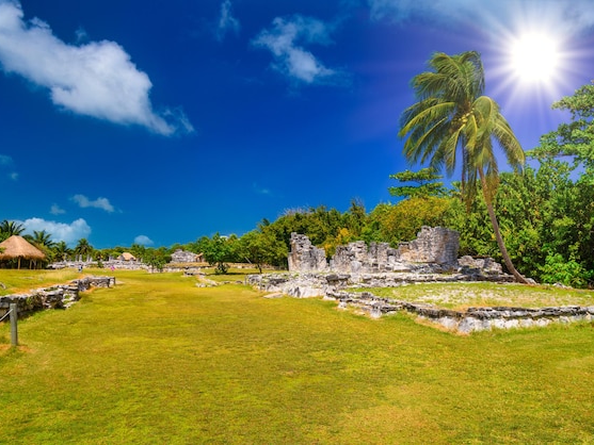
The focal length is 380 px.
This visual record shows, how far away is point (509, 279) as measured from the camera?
18575mm

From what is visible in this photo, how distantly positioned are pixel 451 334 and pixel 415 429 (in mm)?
5641

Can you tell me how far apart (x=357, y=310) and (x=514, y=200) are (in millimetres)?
15525

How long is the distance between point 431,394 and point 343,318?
651cm

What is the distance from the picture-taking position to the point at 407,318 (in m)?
11.5

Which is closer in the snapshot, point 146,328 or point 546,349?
point 546,349

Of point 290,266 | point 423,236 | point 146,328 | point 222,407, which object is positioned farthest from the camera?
point 290,266

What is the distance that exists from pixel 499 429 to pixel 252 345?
5453mm

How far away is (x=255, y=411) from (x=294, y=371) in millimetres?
1883

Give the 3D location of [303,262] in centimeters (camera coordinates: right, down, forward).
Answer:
(50, 315, 2944)

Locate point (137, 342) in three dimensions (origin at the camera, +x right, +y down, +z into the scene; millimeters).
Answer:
(-3869, 2905, 9041)

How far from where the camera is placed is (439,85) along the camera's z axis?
18586 millimetres

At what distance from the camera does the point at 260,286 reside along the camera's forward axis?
24403 millimetres

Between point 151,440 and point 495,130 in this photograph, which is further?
point 495,130

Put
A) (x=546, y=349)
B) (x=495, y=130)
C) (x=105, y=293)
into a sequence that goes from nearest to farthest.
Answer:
1. (x=546, y=349)
2. (x=495, y=130)
3. (x=105, y=293)

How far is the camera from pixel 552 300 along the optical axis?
11933 millimetres

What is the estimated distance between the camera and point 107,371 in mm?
6720

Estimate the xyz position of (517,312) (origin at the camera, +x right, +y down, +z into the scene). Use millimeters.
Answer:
(5865, 2400, 10010)

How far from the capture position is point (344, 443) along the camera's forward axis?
169 inches

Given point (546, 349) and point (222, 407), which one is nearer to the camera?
point (222, 407)

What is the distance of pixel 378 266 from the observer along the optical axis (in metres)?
22.3

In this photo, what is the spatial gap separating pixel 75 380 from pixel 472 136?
54.4 feet

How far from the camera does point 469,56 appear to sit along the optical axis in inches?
701
